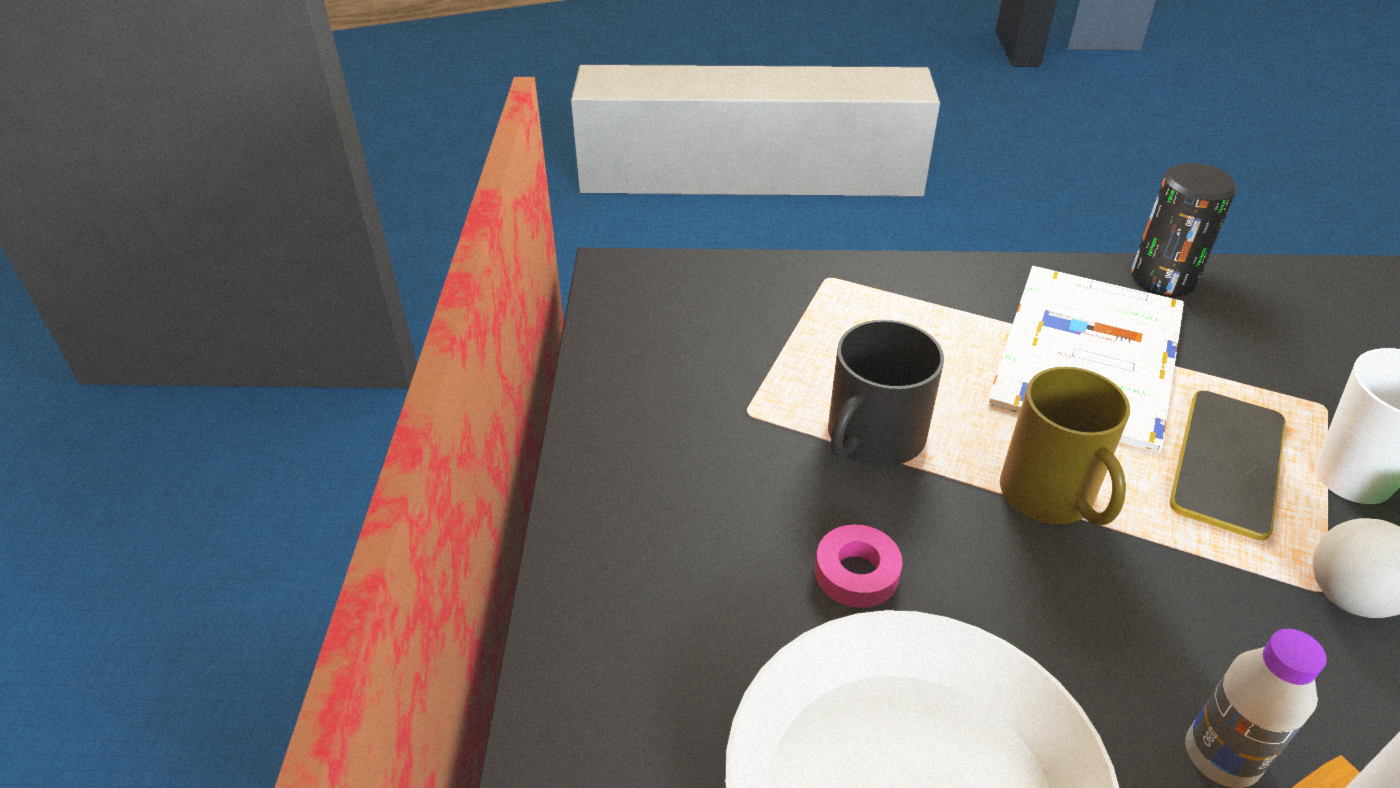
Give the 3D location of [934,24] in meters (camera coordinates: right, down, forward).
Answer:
(0.698, -1.101, 3.005)

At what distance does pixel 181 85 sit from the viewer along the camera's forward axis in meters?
1.440

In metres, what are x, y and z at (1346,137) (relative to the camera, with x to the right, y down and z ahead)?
(1.608, -0.638, 2.510)

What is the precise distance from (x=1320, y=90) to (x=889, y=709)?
2715 mm

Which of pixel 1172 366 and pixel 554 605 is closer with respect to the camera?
pixel 554 605

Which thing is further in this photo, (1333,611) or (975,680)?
(1333,611)

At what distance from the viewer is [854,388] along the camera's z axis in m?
0.823

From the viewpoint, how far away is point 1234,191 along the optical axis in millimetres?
967

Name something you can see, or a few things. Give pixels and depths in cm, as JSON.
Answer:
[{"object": "phone", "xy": [1230, 465], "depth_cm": 85.6}, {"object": "can", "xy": [1183, 228], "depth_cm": 98.5}]

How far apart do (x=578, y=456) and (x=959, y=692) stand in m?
0.369

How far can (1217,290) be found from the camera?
1049mm

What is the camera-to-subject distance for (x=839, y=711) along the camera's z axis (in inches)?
27.39

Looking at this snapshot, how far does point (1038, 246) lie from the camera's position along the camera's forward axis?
7.114ft

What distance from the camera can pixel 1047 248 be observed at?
216.3 centimetres

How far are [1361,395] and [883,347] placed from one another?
369 millimetres

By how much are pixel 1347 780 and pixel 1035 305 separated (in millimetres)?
569

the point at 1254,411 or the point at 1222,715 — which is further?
the point at 1254,411

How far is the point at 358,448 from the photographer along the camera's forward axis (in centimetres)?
173.2
